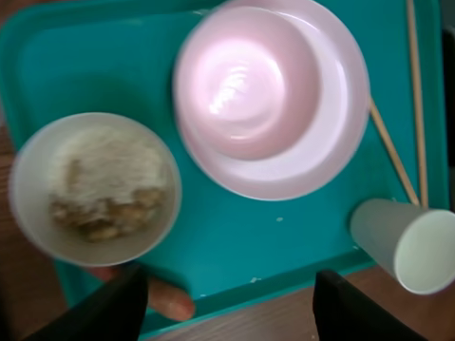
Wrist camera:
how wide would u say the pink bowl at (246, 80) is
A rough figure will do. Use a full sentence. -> Edge to edge, the pink bowl at (246, 80) spans 12 cm.
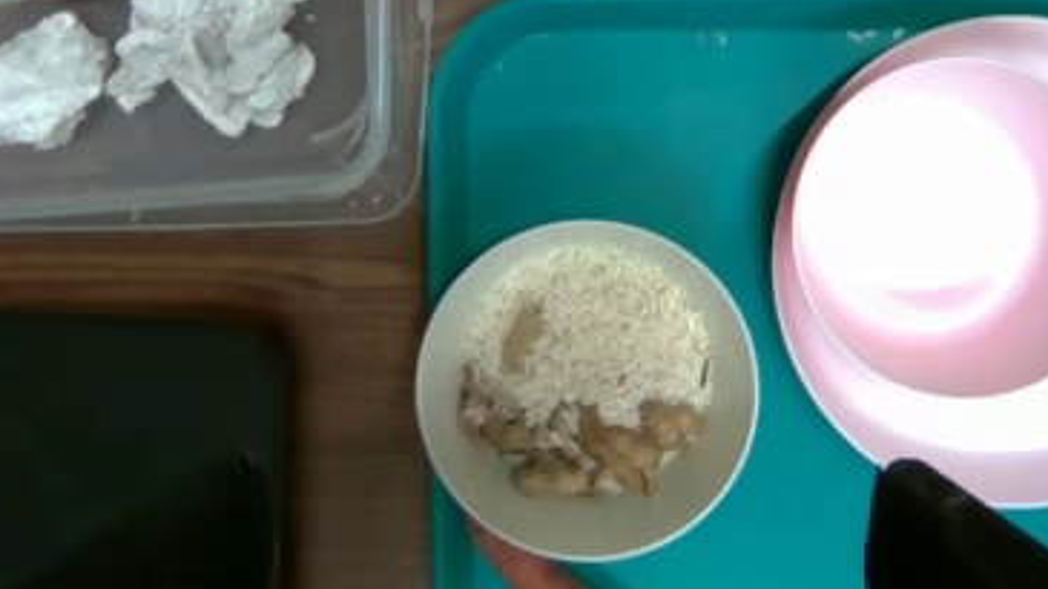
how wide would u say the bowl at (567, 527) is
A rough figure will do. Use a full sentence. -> Edge to edge, the bowl at (567, 527) spans 12 cm.
